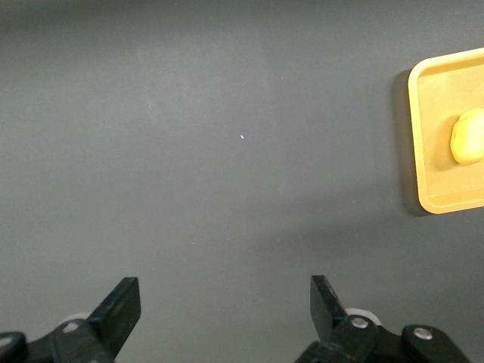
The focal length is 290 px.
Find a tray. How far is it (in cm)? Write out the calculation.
Location: (446, 83)
Opposite edges: (446, 55), (446, 212)
Size in the image = 212 - 55 = 157 px
Real size: about 26.4 cm
Distance = focal length * real size / size in the image = 290 * 26.4 / 157 = 48.8 cm
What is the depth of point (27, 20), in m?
0.51
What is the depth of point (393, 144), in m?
0.53
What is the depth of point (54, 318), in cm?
59.3
